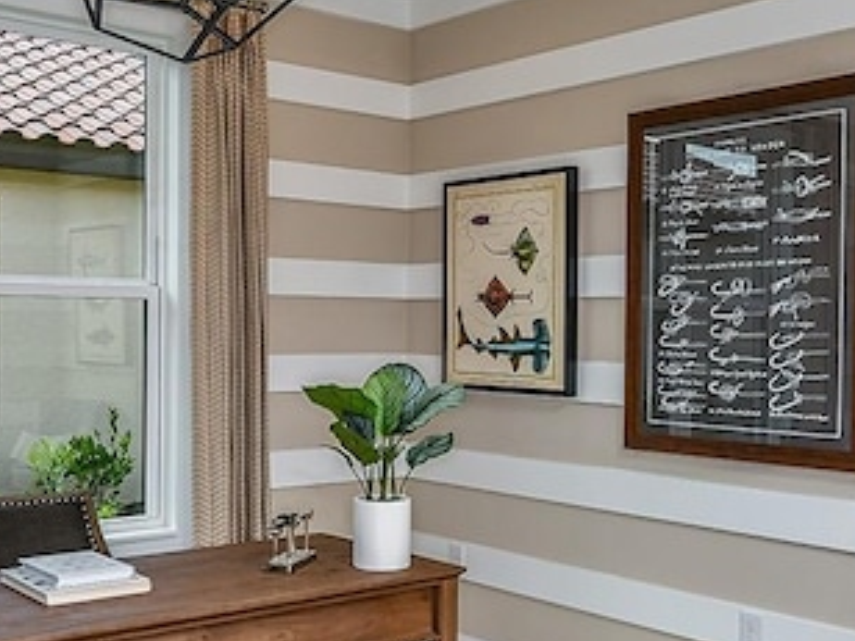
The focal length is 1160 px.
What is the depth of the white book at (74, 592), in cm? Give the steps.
Endpoints: (0, 582), (151, 584)
Real span ≈ 32.5 cm
Span in pixels = √((151 - 0)² + (584 - 582)²) = 151 px
Distance from the camera = focal length × real span / span in pixels = 1160 × 32.5 / 151 = 249.7 cm
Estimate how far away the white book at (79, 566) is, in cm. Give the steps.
Endpoints: (4, 572), (119, 560)
Real span ≈ 25.1 cm
Span in pixels = √((119 - 4)² + (572 - 560)²) = 116 px
Distance from the camera = focal length × real span / span in pixels = 1160 × 25.1 / 116 = 251.0 cm
